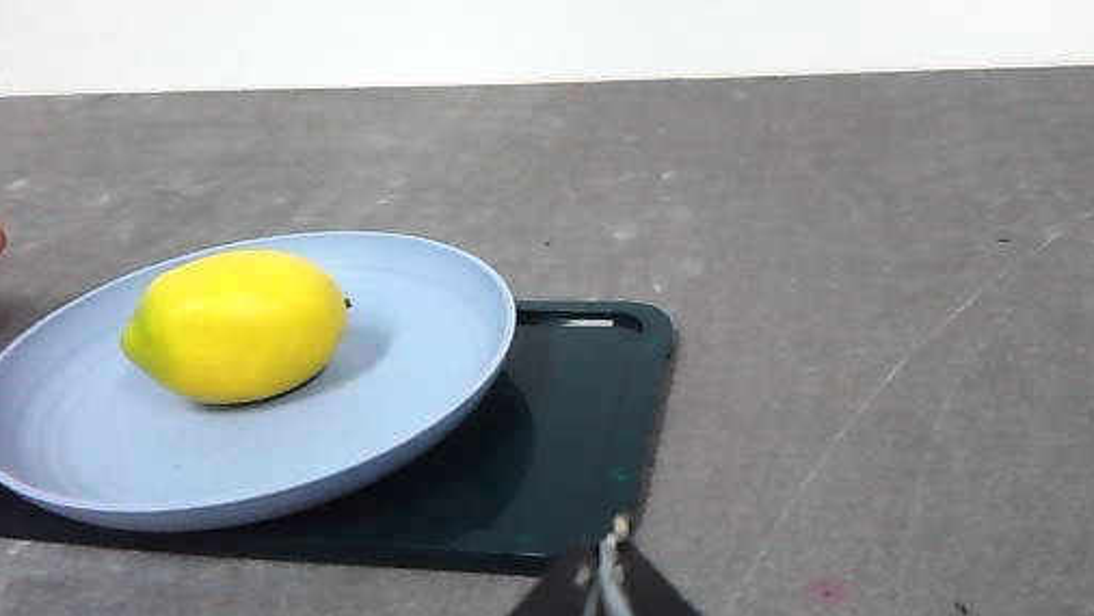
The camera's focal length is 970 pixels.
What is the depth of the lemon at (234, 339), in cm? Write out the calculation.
Actual size ≈ 5.6 cm
Edges: (234, 251), (234, 403)
Size in pixels = 403 - 251 = 152 px
Depth = focal length * actual size / size in pixels = 970 * 5.6 / 152 = 35.7 cm
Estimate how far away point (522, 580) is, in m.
0.300
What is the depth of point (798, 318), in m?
0.421
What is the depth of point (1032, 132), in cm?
58.2
